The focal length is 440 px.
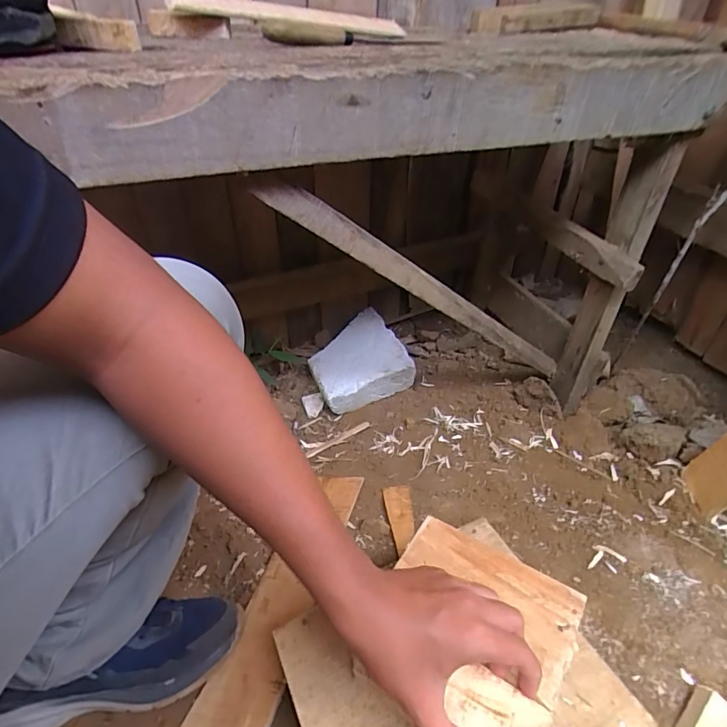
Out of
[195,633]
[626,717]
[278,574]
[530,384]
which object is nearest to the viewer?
[626,717]

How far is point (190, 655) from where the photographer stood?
1.640ft

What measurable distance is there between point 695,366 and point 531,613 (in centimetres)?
90.9

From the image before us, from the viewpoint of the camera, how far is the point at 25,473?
0.955 feet

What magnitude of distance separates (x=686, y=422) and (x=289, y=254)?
83.4 cm

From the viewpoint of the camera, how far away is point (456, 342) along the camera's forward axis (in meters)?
1.09

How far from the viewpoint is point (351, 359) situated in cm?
94.9

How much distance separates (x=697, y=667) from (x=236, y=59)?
2.483 ft

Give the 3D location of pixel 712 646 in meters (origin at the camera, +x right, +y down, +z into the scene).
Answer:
(0.390, 0.316, 0.496)

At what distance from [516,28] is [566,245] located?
0.33 meters

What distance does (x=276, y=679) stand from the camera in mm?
477

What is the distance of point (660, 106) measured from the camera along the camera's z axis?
0.52 metres

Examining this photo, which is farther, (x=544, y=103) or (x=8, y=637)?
(x=544, y=103)

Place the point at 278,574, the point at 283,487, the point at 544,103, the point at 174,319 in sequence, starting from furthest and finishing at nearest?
the point at 278,574 > the point at 544,103 > the point at 283,487 > the point at 174,319

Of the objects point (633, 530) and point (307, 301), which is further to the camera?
point (307, 301)

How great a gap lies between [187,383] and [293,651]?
32.5cm

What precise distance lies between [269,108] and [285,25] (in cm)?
11.9

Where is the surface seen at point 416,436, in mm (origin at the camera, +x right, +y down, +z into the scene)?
(98, 136, 825)

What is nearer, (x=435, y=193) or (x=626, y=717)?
(x=626, y=717)

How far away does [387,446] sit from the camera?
816mm

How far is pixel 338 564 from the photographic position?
305 millimetres

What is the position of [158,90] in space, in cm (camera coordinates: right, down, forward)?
(-16.1, -21.4, 34.8)

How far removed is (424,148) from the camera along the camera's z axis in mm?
445
